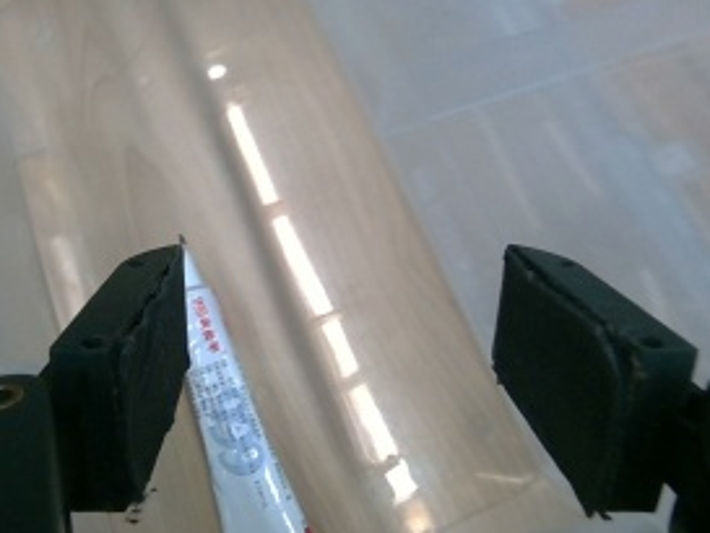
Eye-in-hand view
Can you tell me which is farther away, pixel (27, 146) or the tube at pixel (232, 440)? Pixel (27, 146)
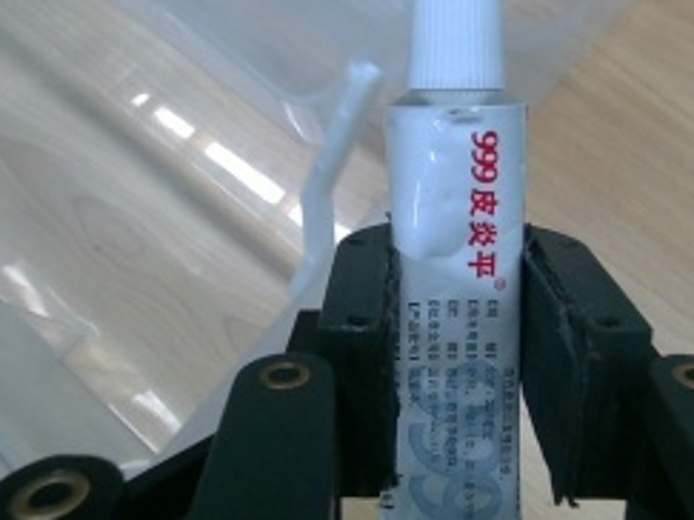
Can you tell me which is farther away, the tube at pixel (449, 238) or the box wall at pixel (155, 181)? The box wall
